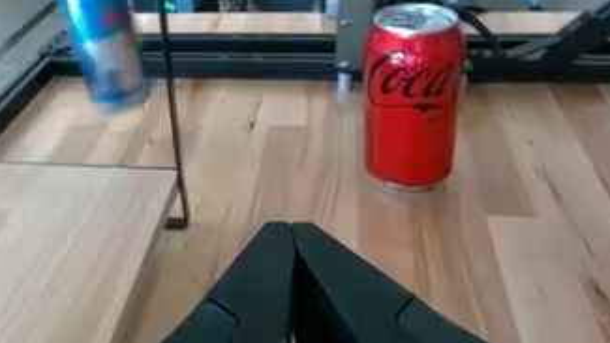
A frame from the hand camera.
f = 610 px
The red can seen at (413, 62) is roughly 5.9 cm across.
